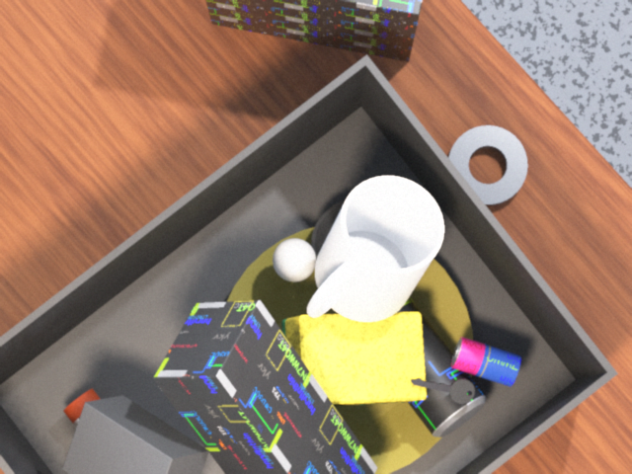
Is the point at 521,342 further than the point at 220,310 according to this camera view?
Yes

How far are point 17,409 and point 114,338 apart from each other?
0.325 ft

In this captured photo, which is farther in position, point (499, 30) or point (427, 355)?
point (499, 30)

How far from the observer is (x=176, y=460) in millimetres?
1700

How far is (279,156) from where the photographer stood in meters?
1.853

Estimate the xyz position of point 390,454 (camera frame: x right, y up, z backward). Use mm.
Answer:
(61, -178, -1891)

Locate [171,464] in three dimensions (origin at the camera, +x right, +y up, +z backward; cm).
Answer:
(-10.6, -16.7, -169.6)

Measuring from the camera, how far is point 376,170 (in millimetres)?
1930

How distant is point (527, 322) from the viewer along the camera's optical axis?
1.919 metres

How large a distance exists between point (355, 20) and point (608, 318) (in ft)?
1.122

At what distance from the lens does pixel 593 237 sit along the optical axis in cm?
192.8

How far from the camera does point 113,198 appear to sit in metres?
1.932

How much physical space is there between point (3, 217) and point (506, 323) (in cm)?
42.8

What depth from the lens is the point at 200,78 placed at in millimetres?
1941

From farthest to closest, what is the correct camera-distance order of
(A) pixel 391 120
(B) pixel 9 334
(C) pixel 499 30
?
1. (C) pixel 499 30
2. (A) pixel 391 120
3. (B) pixel 9 334

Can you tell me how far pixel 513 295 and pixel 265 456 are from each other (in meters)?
0.297

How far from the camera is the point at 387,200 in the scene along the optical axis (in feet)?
5.797
